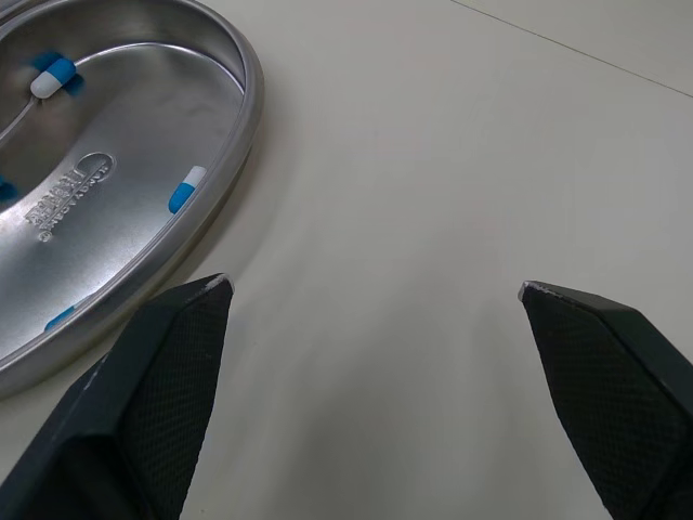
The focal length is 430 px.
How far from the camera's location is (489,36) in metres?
0.197

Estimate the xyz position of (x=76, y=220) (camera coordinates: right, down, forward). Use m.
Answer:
(-0.094, -0.014, 0.147)

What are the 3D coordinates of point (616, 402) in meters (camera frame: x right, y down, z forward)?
(0.044, 0.023, 0.067)

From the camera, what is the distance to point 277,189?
153 mm

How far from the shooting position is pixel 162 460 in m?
0.063

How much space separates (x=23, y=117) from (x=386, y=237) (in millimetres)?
152

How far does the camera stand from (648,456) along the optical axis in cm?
6.1

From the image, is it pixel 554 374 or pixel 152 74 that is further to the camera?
pixel 152 74

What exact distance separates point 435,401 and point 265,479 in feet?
0.158

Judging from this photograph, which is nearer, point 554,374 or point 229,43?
point 554,374

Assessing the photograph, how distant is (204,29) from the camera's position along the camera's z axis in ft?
0.572

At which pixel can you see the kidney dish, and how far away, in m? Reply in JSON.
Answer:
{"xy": [246, 103], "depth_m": 0.144}

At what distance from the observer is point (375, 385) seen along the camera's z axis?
0.119 meters

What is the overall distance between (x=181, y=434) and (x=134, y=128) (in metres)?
0.138

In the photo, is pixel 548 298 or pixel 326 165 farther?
pixel 326 165

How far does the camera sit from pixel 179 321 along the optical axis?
71 millimetres

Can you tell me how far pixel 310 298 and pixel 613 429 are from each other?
0.087 metres

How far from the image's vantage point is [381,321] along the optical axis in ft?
0.425
